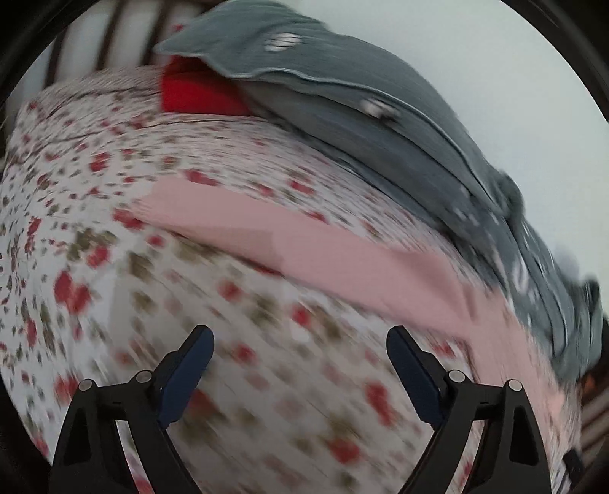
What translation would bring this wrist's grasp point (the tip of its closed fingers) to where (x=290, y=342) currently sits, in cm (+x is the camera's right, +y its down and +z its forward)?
(-0.6, 1.4, 0.9)

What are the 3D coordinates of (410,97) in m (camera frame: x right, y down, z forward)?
(0.192, -0.293, 0.300)

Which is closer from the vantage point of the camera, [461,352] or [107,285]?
[107,285]

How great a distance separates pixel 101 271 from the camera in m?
0.108

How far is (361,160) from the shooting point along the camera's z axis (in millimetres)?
412

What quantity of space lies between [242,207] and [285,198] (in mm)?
69

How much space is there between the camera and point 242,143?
1.091 ft

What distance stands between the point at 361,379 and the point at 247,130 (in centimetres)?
43.1

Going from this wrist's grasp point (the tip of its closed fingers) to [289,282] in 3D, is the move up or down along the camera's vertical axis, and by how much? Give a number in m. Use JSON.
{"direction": "up", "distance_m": 0.021}

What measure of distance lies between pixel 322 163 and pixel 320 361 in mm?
364

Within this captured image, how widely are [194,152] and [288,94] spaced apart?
0.743 feet

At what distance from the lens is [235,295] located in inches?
5.69

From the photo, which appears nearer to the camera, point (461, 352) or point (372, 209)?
point (461, 352)

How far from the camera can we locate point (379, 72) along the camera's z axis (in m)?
0.294

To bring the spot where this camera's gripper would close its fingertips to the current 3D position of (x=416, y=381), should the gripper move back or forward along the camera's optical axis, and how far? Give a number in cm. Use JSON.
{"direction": "back", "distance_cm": 5.3}

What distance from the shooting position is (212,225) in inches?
6.80

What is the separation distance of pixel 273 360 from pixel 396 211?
14.96 inches

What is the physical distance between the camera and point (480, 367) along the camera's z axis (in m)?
0.202

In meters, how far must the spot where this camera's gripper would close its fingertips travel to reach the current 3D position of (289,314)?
0.024

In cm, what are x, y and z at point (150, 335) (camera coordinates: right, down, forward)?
(-8.1, 3.9, 10.4)

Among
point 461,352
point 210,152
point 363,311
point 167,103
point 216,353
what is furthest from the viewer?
point 167,103

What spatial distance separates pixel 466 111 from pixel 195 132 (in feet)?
2.549

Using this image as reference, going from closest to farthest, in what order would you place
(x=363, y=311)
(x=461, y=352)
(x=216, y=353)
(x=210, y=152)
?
1. (x=216, y=353)
2. (x=363, y=311)
3. (x=461, y=352)
4. (x=210, y=152)

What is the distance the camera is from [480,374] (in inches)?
7.67

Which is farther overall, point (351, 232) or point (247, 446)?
point (351, 232)

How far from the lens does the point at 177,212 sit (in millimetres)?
165

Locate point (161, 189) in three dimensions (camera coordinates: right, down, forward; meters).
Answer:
(-0.126, -0.068, 0.178)
